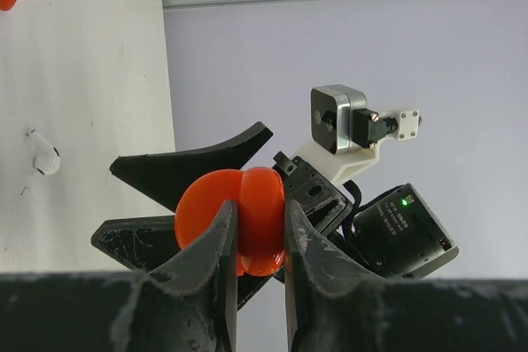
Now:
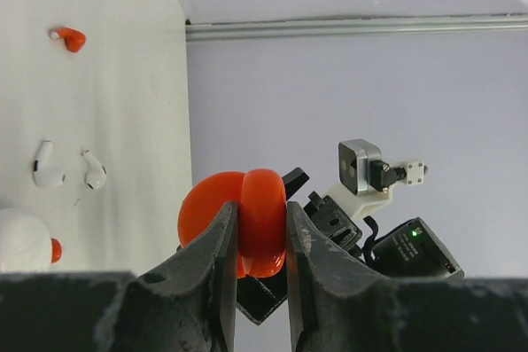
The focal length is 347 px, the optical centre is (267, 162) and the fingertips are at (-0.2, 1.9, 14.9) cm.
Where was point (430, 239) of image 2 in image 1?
[423, 210]
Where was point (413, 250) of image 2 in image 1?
[402, 223]
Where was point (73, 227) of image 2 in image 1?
[18, 221]
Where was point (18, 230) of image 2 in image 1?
out of view
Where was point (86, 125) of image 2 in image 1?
[31, 100]
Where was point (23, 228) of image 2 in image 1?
out of view
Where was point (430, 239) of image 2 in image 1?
[424, 210]
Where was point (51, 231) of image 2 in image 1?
out of view
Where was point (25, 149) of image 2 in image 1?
out of view
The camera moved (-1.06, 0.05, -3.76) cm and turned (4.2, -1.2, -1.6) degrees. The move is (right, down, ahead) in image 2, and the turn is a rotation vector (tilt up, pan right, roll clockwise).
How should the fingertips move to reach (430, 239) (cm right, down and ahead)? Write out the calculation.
Same point in image 1: (423, 210)
Lens distortion: small
Corrected for the turn = (423, 210) rotated by (-4.2, 1.2, 1.6) degrees = (432, 241)
Parallax in x = 432 − 430 = 2 px, too small to triangulate
Depth ≈ 29.2 cm
Right of the camera = (x − centre x) × depth / focal length = (430 − 267) × 29.2 / 347 = 13.7 cm
Down from the camera = (y − centre y) × depth / focal length = (239 − 162) × 29.2 / 347 = 6.5 cm
Offset = (right, down, depth) − fingertips = (13.7, 6.5, 29.2) − (-0.2, 1.9, 14.9) = (13.9, 4.6, 14.3) cm
Between the fingers? no
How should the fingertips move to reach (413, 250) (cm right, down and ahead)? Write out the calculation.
Same point in image 1: (402, 223)
Lens distortion: small
Corrected for the turn = (402, 223) rotated by (-4.2, 1.2, 1.6) degrees = (411, 254)
Parallax in y = 254 − 250 = 4 px, too small to triangulate
Depth ≈ 29.5 cm
Right of the camera = (x − centre x) × depth / focal length = (413 − 267) × 29.5 / 347 = 12.4 cm
Down from the camera = (y − centre y) × depth / focal length = (250 − 162) × 29.5 / 347 = 7.5 cm
Offset = (right, down, depth) − fingertips = (12.4, 7.5, 29.5) − (-0.2, 1.9, 14.9) = (12.6, 5.6, 14.6) cm
Between the fingers? no
